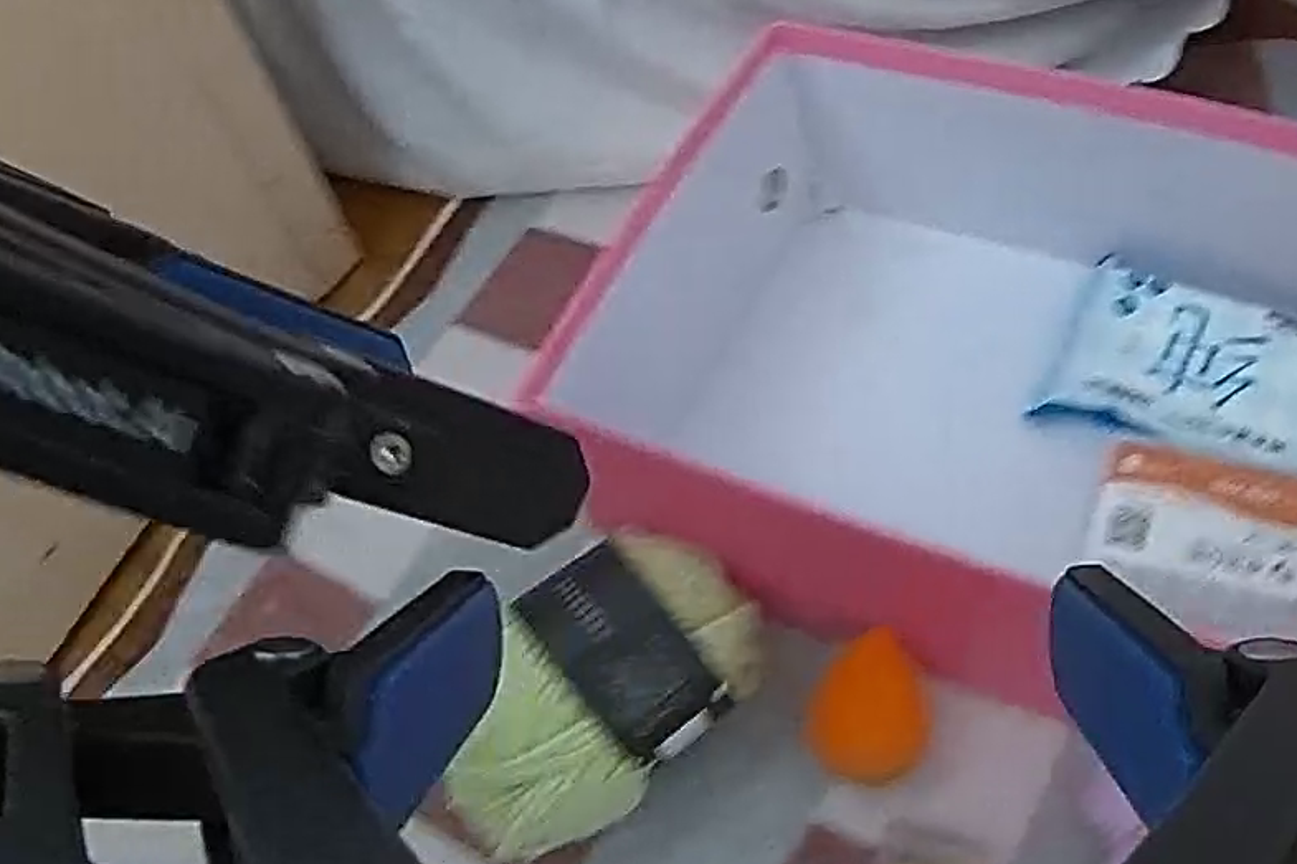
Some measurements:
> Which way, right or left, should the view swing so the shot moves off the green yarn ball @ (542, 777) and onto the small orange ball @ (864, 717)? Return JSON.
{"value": "right"}
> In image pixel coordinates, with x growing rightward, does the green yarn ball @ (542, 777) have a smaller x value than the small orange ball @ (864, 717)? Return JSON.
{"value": "yes"}
